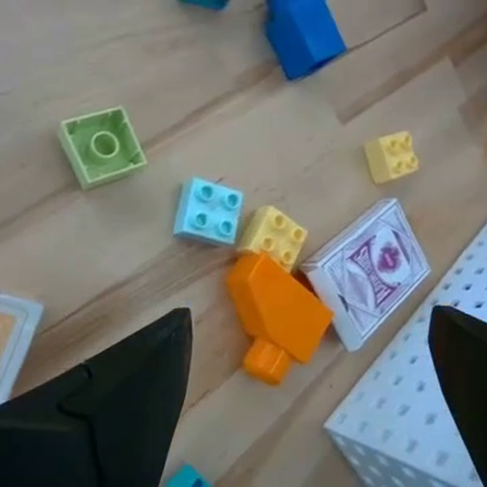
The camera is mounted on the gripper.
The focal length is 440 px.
[INFO] lateral move to align with the orange block seen at (284,315): left 0.2 inches
[INFO] the yellow block seen at (275,236) fingertip range: 6.4 inches
[INFO] distance from fingertips to the light blue block seen at (211,202): 6.0 inches
[INFO] the orange block seen at (284,315) along-axis offset from the gripper tips: 5.1 inches
